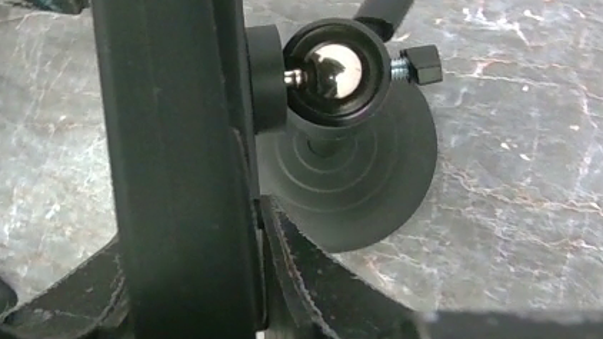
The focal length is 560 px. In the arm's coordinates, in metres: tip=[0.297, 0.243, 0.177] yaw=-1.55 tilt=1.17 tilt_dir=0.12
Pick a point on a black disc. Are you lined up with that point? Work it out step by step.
Black disc: pixel (350, 189)
Where the gripper would land, going straight down: (293, 254)
Error right in the image ≈ 0.034 m
Error up in the image ≈ 0.030 m
Image right, in the arm's axes = (cos(yaw), sin(yaw)) = (cos(-1.55), sin(-1.55)) = (0.021, -1.000)
Image up, in the arm's axes = (-sin(yaw), cos(yaw)) = (1.000, 0.021)
Move = error right × image right + error up × image up = 0.034 × (0.021, -1.000) + 0.030 × (1.000, 0.021) = (0.031, -0.033) m
Target = tip + move = (0.297, 0.243) + (0.031, -0.033) = (0.328, 0.210) m
Distance to move = √(0.031² + (-0.033)²) = 0.045 m
Lined up (within 0.02 m)? 0.045 ≥ 0.02, so no
